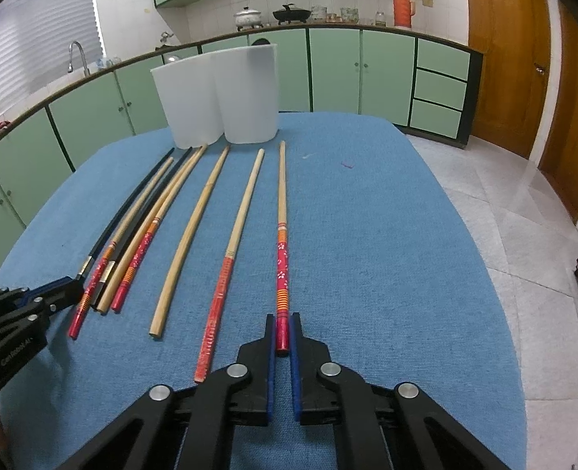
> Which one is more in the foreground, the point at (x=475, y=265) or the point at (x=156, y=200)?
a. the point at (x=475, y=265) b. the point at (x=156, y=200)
a
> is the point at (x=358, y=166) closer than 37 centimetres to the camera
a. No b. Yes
b
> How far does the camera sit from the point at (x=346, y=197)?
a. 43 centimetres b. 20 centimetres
b
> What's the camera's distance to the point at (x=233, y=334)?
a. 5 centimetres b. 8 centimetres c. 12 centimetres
c
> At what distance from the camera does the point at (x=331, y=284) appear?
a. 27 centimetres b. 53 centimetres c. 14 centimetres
c
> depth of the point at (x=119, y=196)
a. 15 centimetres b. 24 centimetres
b
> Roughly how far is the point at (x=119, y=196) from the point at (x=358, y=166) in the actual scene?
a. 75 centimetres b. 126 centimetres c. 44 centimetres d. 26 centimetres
d
